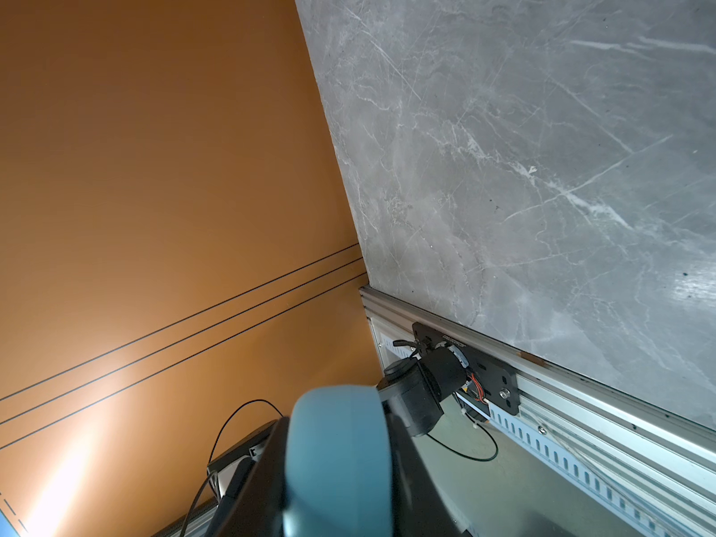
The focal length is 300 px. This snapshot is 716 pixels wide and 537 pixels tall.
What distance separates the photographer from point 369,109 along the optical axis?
1.504 feet

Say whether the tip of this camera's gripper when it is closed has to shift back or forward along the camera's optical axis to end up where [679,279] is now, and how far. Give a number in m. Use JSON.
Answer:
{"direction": "forward", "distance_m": 0.131}

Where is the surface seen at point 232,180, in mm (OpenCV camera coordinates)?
(-252, -165, 581)

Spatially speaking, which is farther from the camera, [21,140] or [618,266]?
[21,140]

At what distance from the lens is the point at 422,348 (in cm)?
54.6

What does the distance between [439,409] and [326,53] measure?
55.0cm

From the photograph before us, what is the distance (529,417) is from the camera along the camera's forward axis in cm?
40.2

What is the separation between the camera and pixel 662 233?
0.224 meters

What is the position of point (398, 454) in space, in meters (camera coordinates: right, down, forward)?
(0.010, 0.044, 0.078)

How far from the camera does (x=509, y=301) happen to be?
1.194ft

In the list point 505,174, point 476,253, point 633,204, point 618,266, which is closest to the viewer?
point 633,204

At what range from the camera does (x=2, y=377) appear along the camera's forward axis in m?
0.465

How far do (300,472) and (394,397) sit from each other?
0.357m

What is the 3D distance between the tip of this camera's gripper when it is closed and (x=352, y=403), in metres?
0.016

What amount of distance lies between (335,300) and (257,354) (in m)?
0.211

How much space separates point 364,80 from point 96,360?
0.643 meters

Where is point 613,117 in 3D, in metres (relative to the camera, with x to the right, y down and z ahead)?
(0.180, -0.100, 0.222)

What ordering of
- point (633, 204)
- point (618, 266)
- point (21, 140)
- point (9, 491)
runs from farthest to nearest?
point (9, 491) → point (21, 140) → point (618, 266) → point (633, 204)

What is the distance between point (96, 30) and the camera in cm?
45.7

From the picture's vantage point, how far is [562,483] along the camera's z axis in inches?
15.61

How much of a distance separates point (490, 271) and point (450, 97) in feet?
0.626

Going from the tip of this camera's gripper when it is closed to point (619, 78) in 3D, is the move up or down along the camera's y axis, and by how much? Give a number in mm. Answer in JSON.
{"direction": "up", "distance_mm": 169}

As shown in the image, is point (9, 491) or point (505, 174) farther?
point (9, 491)

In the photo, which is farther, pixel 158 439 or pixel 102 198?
pixel 158 439

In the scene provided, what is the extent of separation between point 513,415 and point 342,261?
1.430 ft

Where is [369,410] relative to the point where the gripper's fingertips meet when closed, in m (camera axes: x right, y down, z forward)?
(0.010, -0.011, -0.010)

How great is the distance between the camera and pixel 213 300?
1.963 feet
